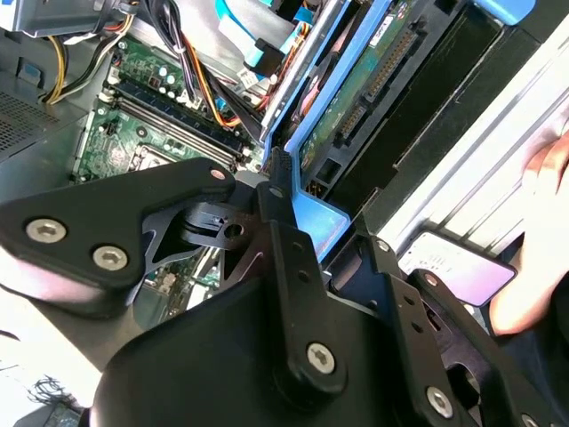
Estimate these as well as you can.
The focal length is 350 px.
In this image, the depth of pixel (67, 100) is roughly 36.7 cm.
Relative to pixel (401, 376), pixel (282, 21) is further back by 25.9 cm.
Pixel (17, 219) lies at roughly 6.3 cm from the camera.
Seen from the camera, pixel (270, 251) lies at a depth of 8.6 cm.
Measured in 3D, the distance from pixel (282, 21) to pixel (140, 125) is 17.8 cm.
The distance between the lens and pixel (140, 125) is 36.9 cm.
